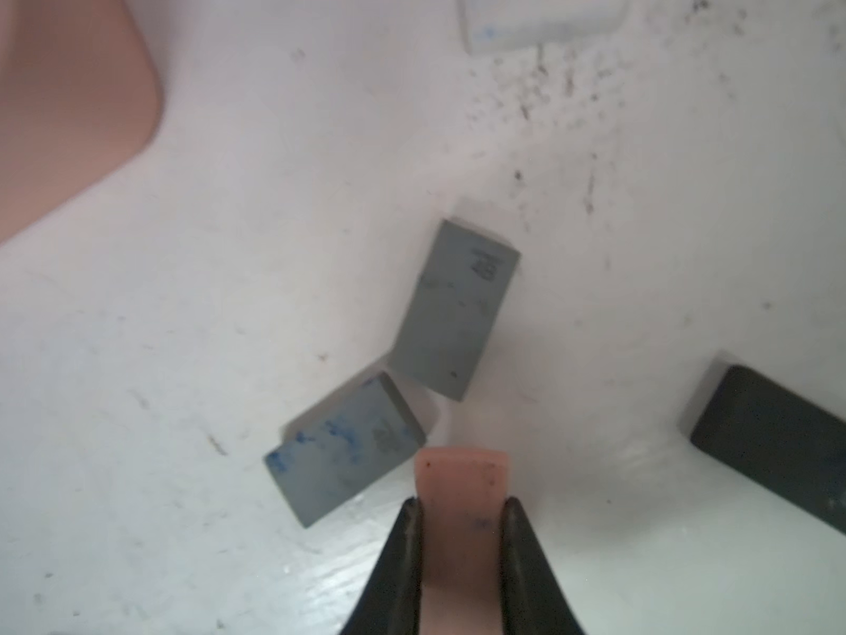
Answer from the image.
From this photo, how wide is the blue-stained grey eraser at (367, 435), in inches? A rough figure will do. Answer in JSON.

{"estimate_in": 1}

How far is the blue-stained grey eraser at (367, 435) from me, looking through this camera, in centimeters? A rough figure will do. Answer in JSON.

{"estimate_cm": 11}

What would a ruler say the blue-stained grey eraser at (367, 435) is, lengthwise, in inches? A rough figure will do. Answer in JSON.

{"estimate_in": 2}

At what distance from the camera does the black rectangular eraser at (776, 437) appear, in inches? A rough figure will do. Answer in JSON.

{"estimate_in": 4}

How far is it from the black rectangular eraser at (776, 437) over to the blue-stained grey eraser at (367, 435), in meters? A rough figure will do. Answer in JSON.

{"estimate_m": 0.11}

